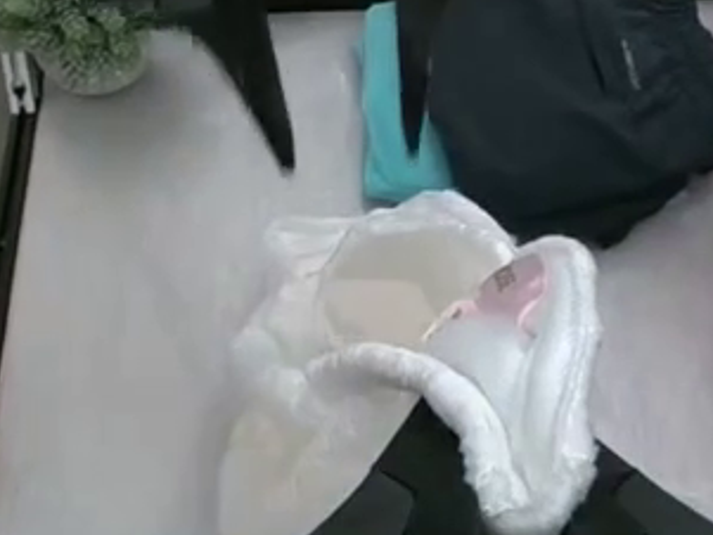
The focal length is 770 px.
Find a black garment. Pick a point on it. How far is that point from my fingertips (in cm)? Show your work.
Where the fingertips would meet: at (478, 405), depth ~ 10.9 cm
Black garment: at (593, 105), depth ~ 57.0 cm
Ahead = object depth - fingertip depth = 57.0 - 10.9 = 46.1 cm
Right of the fingertips ~ 13.0 cm
Down from the fingertips ~ -14.4 cm
Total distance = sqrt(ahead**2 + right**2 + down**2) = sqrt(46.1**2 + 13.0**2 + (-14.4)**2) = 50.0 cm
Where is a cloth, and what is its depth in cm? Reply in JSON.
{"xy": [403, 173], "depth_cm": 60.0}
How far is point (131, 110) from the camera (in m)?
0.645
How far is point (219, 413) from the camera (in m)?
0.515
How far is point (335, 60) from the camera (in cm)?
69.0
